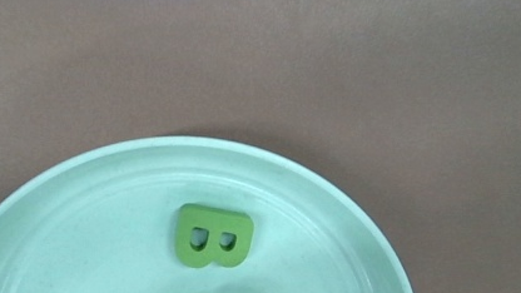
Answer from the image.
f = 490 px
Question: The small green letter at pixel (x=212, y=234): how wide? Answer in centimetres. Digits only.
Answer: 3.1

